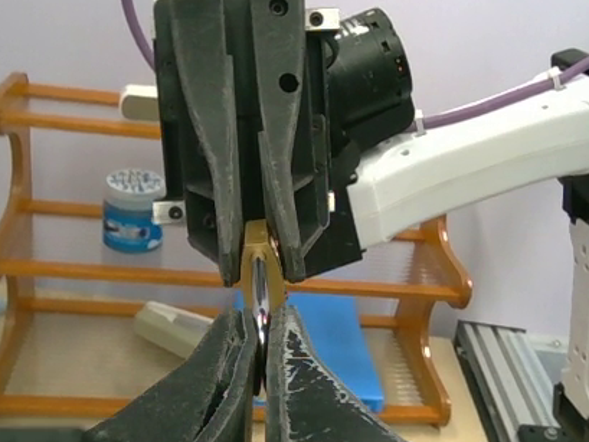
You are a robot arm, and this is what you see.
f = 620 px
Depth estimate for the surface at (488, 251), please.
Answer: Roughly 846 millimeters.
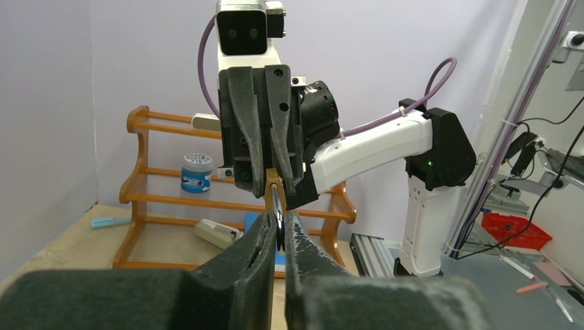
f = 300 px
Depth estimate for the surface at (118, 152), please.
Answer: Roughly 773 millimeters.
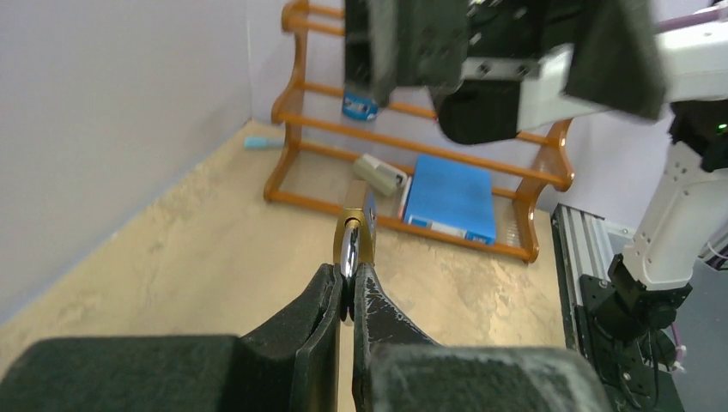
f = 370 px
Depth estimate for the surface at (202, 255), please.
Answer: Roughly 561 millimeters.
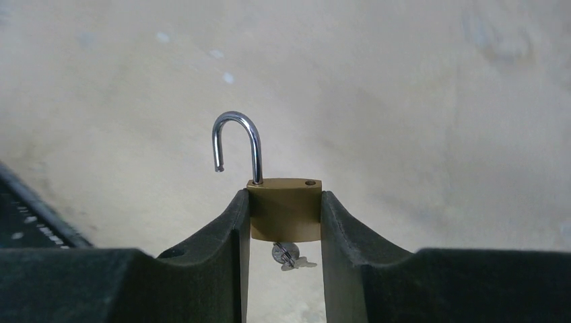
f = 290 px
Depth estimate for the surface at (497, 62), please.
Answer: Roughly 194 millimeters.
